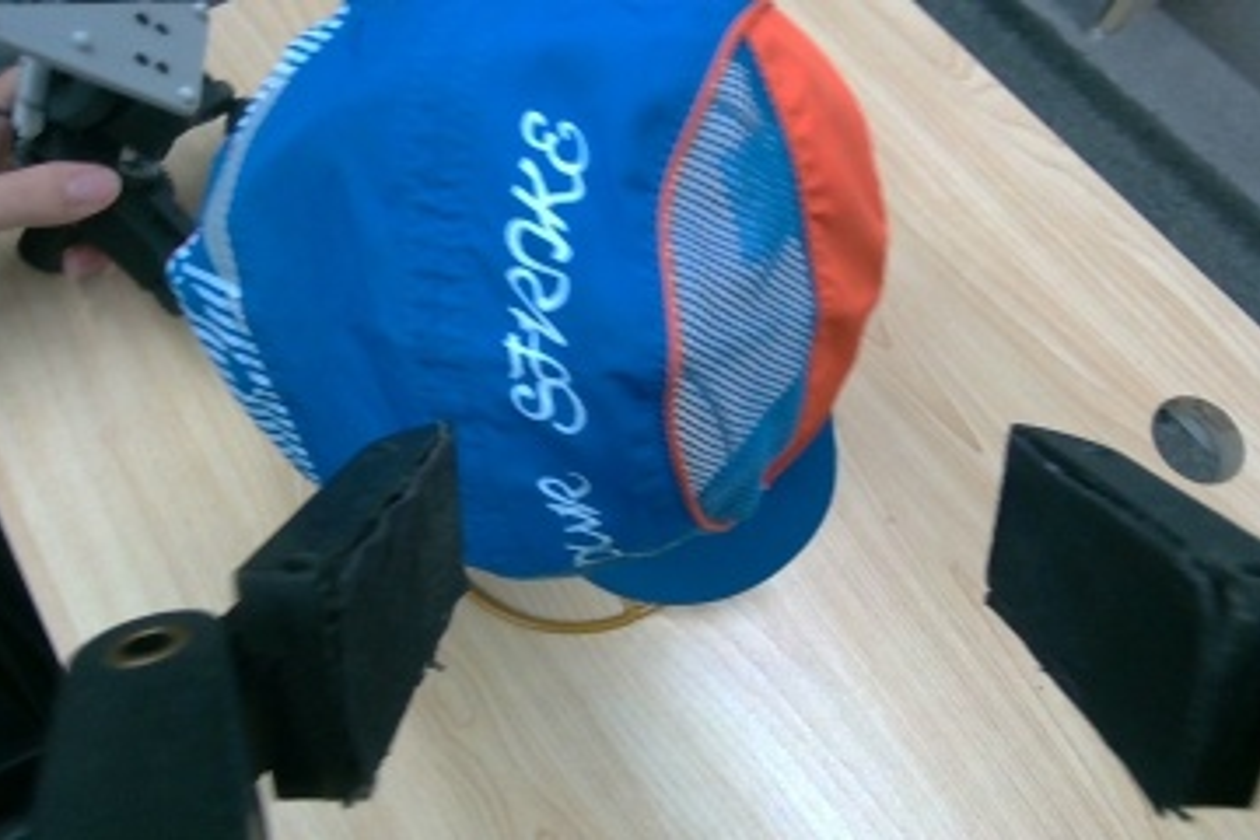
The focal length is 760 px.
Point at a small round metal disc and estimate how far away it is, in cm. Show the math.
Position in the image: (1198, 435)
Edges: (1153, 418), (1240, 462)
Span in the image = sqrt((1240 - 1153)^2 + (462 - 418)^2) = 97 px
Physical span ≈ 5.0 cm
Distance from the camera = focal length * physical span / span in the image = 760 * 5.0 / 97 = 39.2 cm
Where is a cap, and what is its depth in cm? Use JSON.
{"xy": [533, 278], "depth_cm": 13.9}
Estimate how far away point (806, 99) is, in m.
0.163
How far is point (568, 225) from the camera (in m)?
0.136
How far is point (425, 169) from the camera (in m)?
0.137
